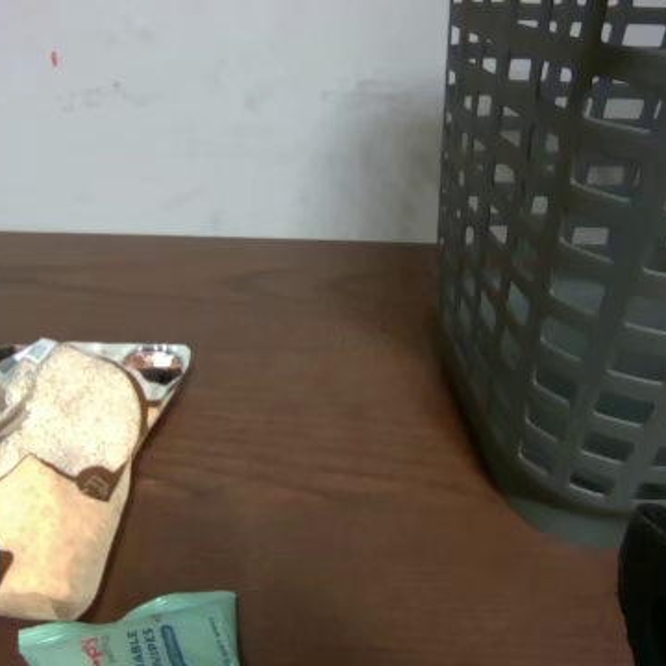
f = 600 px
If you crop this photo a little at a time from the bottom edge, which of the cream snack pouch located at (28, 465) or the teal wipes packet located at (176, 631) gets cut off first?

The teal wipes packet

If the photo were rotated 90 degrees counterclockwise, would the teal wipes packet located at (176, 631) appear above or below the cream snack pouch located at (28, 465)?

Above

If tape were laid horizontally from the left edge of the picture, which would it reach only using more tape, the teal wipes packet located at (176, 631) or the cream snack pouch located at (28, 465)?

The teal wipes packet

